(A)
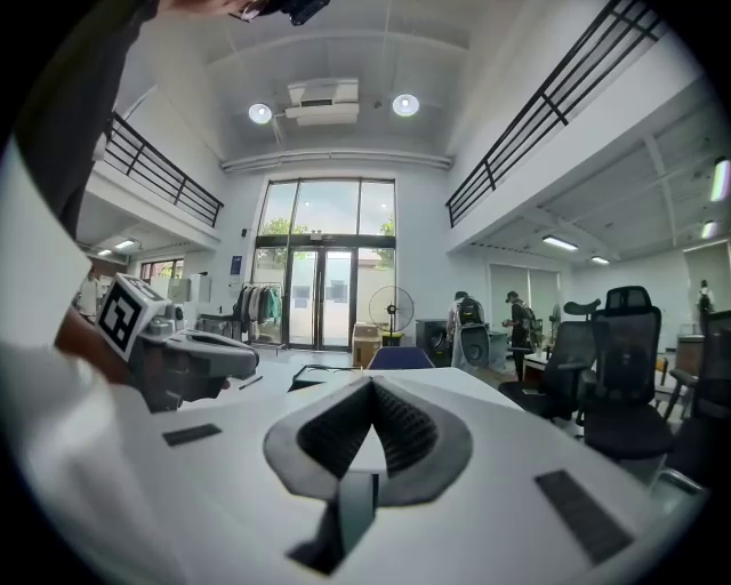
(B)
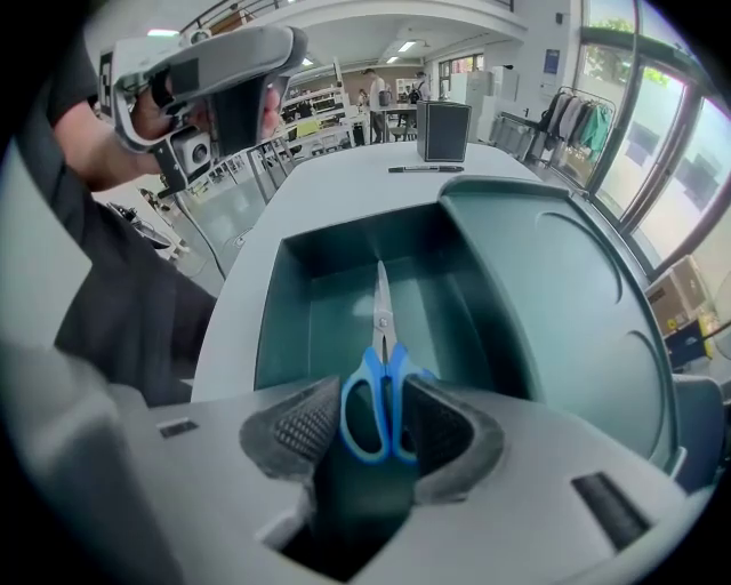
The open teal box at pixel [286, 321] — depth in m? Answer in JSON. {"result_m": 0.12}
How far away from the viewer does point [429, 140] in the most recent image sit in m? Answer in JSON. {"result_m": 0.27}
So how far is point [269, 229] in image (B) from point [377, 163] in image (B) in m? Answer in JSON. {"result_m": 0.27}
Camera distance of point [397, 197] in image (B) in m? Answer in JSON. {"result_m": 0.24}
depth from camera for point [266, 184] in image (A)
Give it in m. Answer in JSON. {"result_m": 4.01}
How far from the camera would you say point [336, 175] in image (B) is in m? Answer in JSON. {"result_m": 0.32}
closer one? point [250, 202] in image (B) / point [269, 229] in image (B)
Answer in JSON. {"result": "point [269, 229] in image (B)"}
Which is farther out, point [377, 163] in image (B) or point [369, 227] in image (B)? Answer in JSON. {"result": "point [377, 163] in image (B)"}
